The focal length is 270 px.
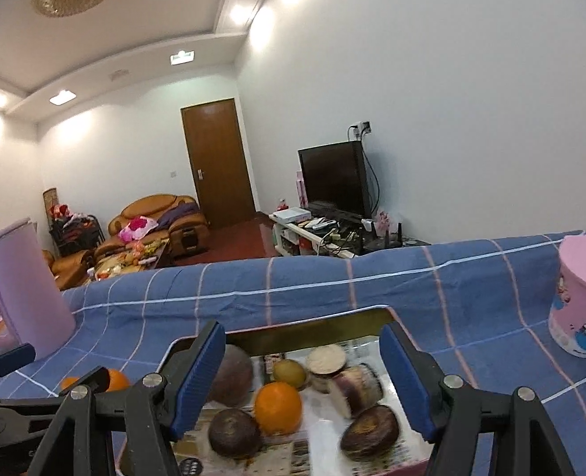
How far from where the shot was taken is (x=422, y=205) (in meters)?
1.272

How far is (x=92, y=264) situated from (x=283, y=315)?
11.883ft

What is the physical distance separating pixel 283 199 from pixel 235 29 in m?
2.506

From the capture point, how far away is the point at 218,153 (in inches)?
164.57

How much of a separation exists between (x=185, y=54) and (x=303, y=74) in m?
2.408

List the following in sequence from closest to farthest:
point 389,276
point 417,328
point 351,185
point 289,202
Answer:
1. point 417,328
2. point 389,276
3. point 351,185
4. point 289,202

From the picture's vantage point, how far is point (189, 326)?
296 millimetres

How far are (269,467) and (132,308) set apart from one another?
293 millimetres

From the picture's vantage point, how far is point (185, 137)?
12.846ft

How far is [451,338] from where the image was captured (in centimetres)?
21.7

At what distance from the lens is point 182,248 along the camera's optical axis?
314.7 cm

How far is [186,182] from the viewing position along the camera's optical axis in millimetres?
4044

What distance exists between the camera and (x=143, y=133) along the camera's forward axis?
3625 mm

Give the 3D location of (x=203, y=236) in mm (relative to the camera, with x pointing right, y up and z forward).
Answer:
(-1106, 27, 3259)

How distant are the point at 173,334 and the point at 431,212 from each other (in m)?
1.267

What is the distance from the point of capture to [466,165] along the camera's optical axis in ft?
3.123

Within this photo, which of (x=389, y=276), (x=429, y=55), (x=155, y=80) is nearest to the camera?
(x=389, y=276)

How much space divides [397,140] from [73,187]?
4.521m

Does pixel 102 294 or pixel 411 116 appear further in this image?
pixel 411 116

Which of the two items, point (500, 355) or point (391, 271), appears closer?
point (500, 355)

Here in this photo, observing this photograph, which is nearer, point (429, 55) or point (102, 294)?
point (102, 294)

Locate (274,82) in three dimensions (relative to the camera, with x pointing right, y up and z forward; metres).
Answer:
(-0.211, 1.690, 2.620)

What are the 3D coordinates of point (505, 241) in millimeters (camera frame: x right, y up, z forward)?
(251, 0, 252)
